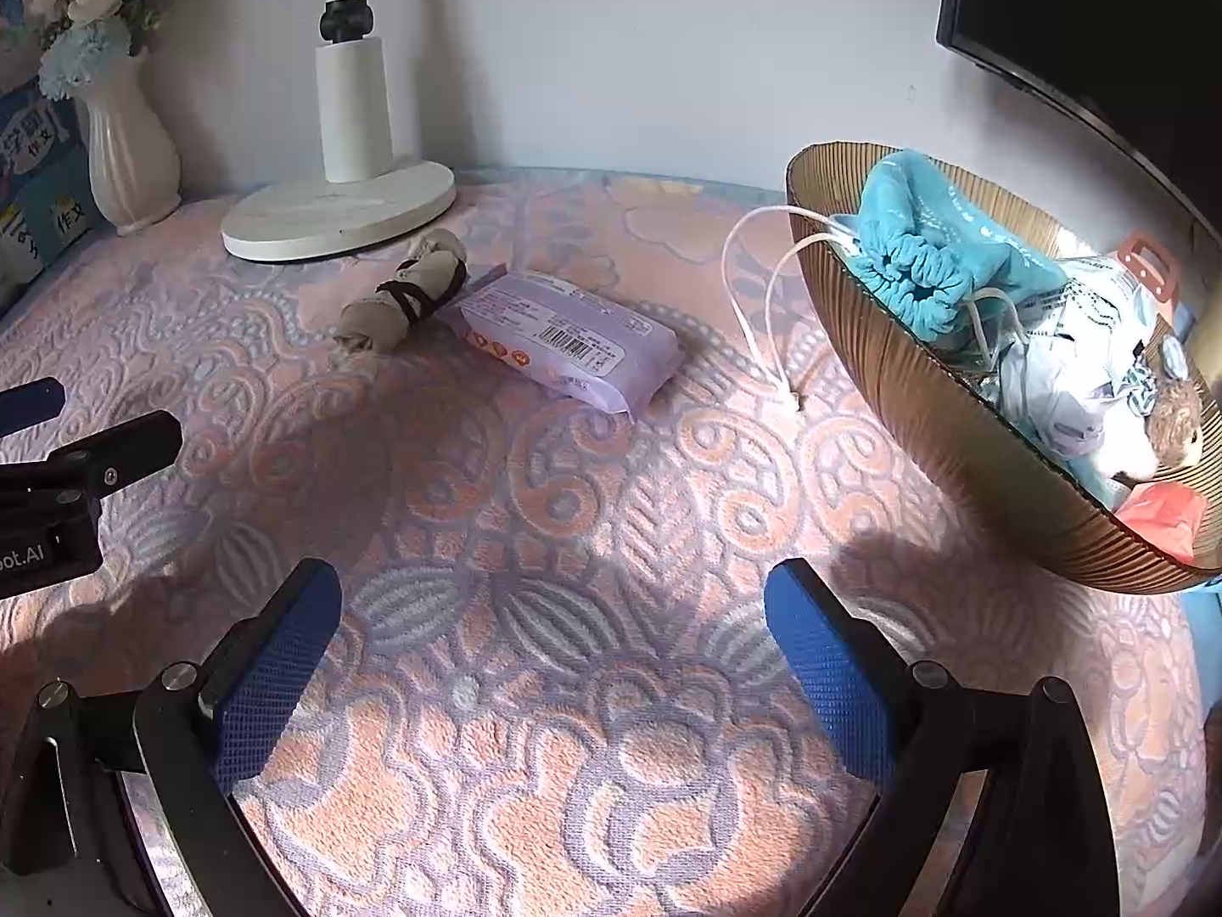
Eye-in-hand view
When the basket located at <950, 431> is dragged toward the photo's centre, which side of it leads, right or left? Return JSON. Answer: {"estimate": "left"}
Should a rope on the basket located at <950, 431> be pulled rightwards to centre it in the frame? Return JSON. Answer: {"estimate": "no"}
